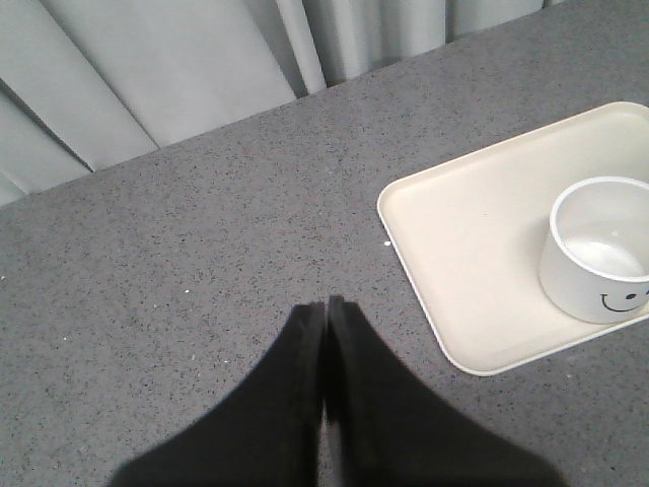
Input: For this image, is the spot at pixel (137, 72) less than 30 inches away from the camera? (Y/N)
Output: Y.
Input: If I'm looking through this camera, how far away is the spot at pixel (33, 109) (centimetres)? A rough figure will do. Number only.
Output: 54
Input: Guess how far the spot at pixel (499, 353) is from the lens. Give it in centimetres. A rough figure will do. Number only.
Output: 42
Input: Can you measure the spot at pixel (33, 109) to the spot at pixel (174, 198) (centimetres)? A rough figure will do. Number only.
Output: 17
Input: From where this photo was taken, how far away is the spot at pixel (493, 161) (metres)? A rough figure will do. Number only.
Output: 0.53
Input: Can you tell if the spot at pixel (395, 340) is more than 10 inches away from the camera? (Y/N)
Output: Y.
